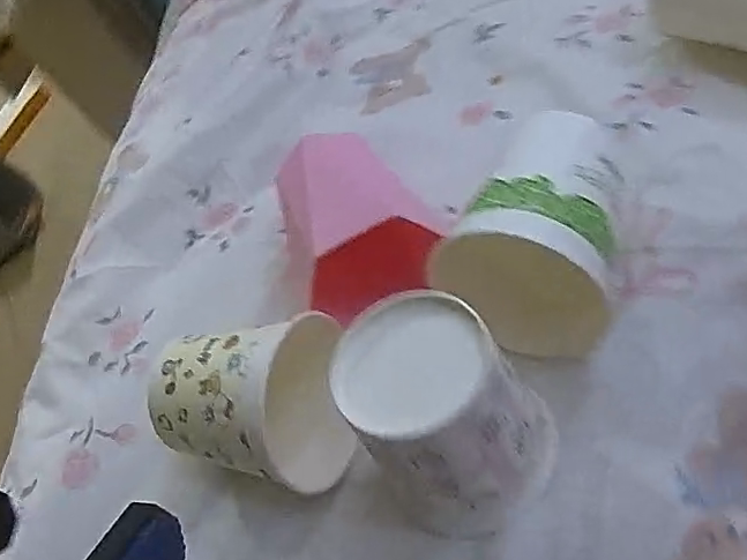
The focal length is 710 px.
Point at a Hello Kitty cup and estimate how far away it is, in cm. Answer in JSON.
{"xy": [427, 393], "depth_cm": 21.5}
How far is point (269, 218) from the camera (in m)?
0.382
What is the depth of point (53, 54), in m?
0.856
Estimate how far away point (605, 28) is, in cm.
37.8
